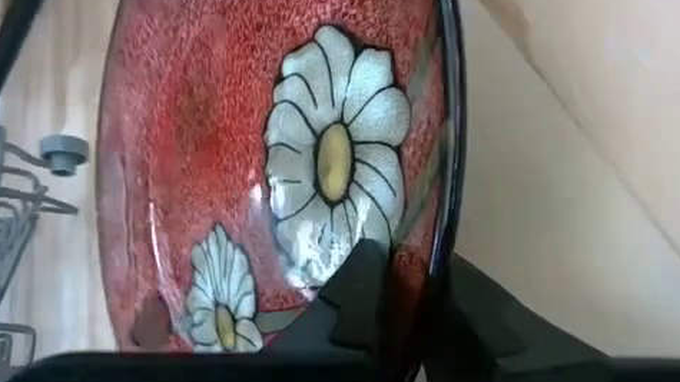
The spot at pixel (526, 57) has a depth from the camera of 136 mm.
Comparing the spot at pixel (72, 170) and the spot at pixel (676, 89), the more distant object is the spot at pixel (72, 170).
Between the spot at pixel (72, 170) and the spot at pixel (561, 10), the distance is 330 mm.
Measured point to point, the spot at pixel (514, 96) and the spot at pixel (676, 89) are 40 mm apart.
